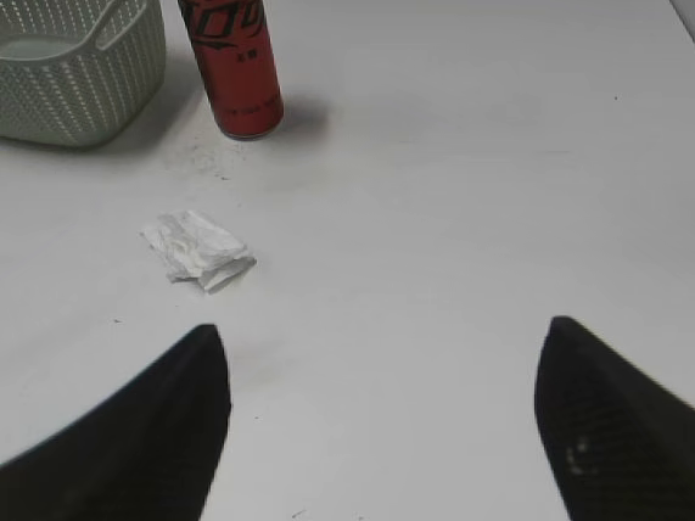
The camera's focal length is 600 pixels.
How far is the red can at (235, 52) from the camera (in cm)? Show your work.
Real span ≈ 5.1 cm
Endpoints: (197, 60), (271, 46)
Span in pixels = √((271 − 197)² + (60 − 46)²) = 75 px
Distance = focal length × real span / span in pixels = 600 × 5.1 / 75 = 40.8 cm
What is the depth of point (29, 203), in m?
0.421
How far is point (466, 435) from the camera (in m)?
0.312
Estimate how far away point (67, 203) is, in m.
0.420
